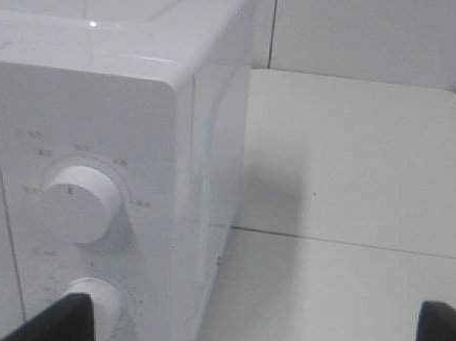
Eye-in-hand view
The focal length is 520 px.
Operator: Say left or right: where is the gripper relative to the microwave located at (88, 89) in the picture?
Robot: right
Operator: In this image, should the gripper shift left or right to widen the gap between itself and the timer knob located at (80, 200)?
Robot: right
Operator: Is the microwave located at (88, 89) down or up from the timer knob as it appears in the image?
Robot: up
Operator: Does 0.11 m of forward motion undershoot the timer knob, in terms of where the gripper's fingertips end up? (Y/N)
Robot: Y
